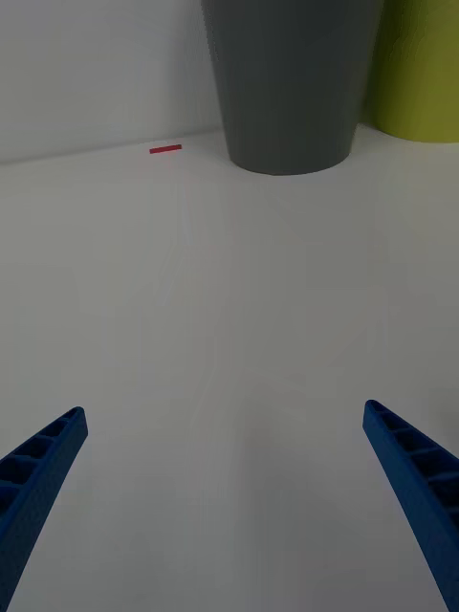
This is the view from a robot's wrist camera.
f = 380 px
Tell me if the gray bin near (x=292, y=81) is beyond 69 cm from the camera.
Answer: nope
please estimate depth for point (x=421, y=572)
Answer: 14 cm
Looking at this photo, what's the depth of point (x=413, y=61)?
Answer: 42 cm
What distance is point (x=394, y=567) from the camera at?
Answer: 14 cm
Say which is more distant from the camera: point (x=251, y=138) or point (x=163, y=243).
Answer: point (x=251, y=138)
